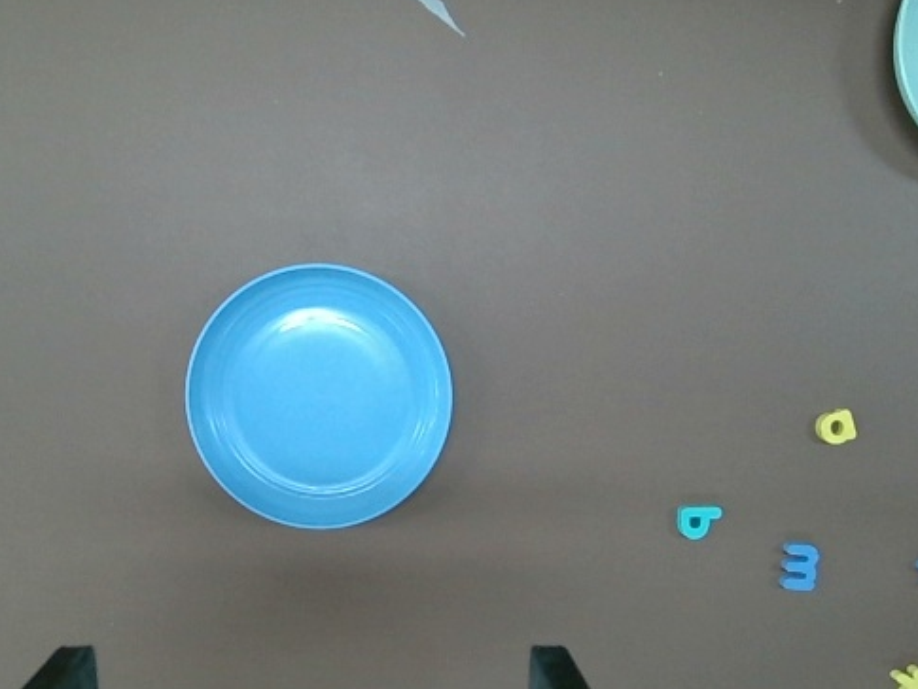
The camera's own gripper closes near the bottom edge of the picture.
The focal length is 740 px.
How much reach is still needed along the approach axis to get level with the blue plate at pixel (x=320, y=385)?
=> 400 millimeters
how far up or down should you move the gripper, in its own frame, to line up on the blue plate at pixel (x=320, y=385)?
=> 27 millimeters up
